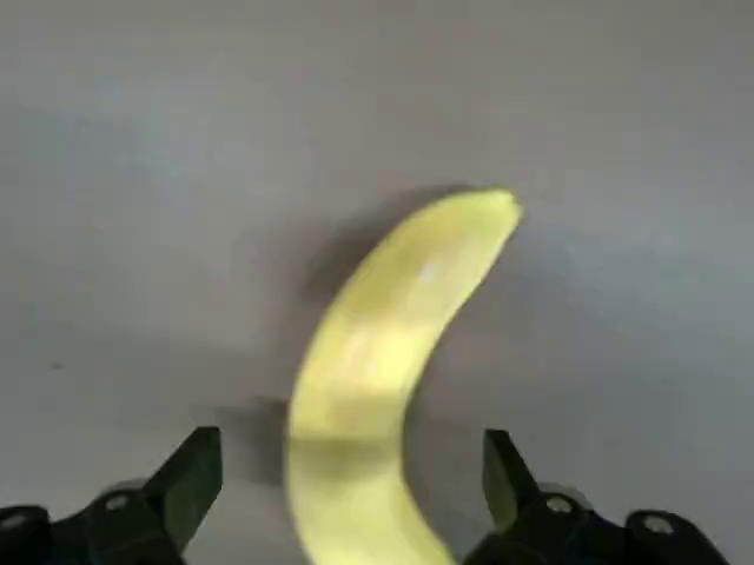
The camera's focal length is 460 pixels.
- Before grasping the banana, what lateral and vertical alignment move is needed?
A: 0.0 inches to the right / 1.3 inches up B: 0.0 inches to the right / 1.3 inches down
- B
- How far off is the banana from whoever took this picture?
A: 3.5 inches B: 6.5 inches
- B
